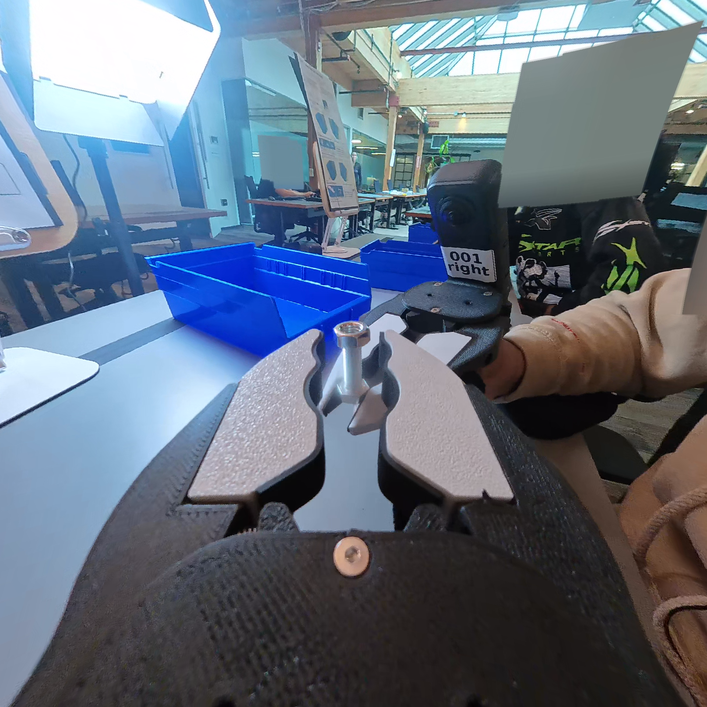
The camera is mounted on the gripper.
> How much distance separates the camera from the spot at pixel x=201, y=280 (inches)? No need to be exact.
16 in.
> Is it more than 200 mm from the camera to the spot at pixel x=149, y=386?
Yes.
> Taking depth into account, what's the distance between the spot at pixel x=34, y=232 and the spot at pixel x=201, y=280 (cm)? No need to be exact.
16 cm.
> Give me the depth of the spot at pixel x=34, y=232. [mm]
308 mm.
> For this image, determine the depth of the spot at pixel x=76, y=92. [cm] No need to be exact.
47 cm.
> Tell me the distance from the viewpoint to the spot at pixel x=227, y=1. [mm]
4093 mm.
